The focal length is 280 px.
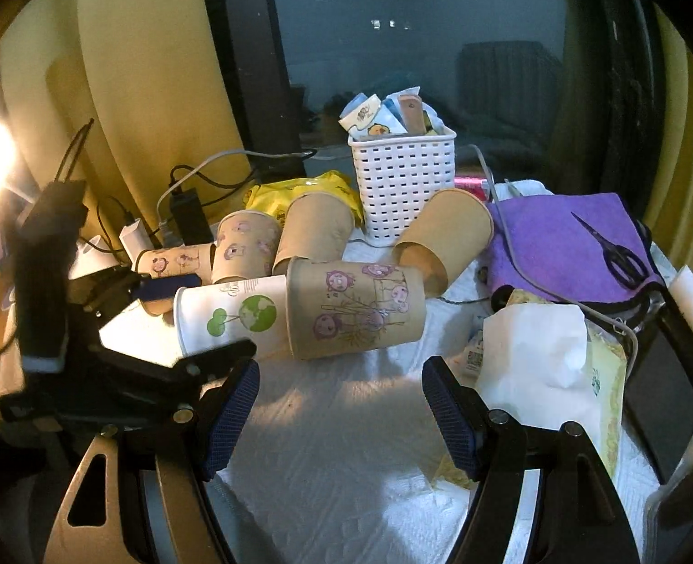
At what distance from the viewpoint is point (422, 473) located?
12.8cm

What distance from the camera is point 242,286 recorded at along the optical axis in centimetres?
18.5

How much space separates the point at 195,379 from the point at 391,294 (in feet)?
0.40

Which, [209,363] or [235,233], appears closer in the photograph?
[209,363]

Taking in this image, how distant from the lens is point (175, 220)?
0.28 meters

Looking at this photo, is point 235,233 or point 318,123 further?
point 318,123

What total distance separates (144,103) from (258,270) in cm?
25.6

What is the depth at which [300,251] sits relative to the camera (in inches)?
8.70

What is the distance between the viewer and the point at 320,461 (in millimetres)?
142

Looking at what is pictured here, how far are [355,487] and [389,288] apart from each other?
12.0 cm

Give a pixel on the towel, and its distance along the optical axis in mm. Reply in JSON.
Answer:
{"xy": [345, 443], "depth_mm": 150}

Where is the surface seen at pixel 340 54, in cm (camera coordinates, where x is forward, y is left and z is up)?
(29.3, 0.6, 31.3)

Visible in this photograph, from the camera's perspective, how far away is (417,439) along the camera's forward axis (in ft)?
0.48

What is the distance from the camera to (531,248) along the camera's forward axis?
0.21 m

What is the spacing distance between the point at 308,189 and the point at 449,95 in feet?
1.06

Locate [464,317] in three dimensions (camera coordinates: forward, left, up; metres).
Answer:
(0.209, -0.094, -0.028)

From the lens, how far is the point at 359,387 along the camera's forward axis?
0.18 metres

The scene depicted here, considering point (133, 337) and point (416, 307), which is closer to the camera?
point (416, 307)
